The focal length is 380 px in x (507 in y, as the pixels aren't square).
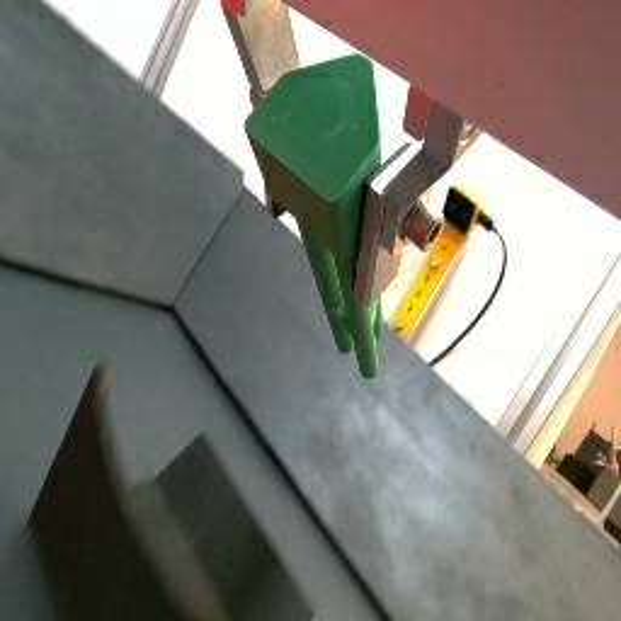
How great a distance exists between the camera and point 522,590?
1.094 feet

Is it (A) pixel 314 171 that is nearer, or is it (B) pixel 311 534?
(A) pixel 314 171

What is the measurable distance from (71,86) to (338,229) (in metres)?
0.40

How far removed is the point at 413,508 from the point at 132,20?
3.240ft

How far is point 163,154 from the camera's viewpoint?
0.49 metres

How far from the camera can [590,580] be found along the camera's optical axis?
1.122ft

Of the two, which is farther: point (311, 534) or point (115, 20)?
point (115, 20)

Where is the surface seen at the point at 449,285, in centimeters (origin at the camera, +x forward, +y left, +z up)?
(56.0, -21.7, 3.1)

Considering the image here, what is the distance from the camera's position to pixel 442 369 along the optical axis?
0.55m

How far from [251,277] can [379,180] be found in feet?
1.38

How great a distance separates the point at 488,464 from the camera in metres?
0.40

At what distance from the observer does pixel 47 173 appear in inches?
14.20

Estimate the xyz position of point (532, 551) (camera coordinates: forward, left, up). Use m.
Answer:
(0.351, -0.214, -0.168)

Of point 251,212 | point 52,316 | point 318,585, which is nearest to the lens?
point 318,585

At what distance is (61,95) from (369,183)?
401mm

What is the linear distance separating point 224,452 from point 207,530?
4.20 inches

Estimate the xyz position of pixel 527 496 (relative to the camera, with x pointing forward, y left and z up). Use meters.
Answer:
(0.380, -0.226, -0.139)

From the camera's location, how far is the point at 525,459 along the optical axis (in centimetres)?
40.2

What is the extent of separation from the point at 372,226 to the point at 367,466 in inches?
12.04

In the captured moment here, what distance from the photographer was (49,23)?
0.38m

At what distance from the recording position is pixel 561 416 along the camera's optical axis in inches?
18.16

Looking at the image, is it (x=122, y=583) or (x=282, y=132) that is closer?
(x=282, y=132)

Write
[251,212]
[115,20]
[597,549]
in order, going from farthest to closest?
[115,20], [251,212], [597,549]
